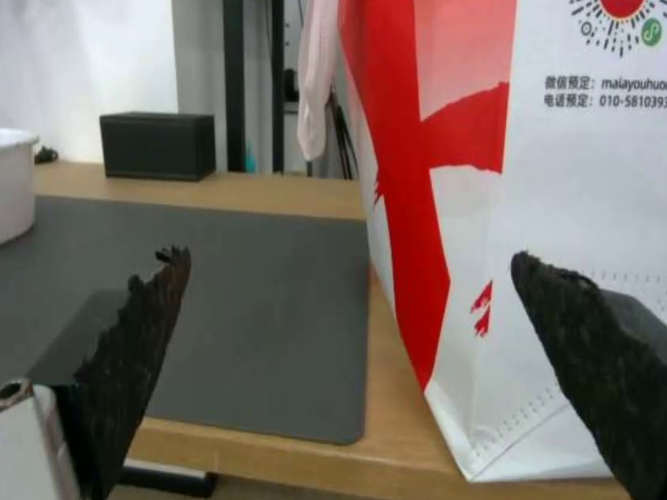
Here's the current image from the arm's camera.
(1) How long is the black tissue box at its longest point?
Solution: Best guess, 22.7 cm.
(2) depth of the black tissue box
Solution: Maybe 79.2 cm.
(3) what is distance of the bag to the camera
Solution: It's roughly 18.8 cm from the lens.
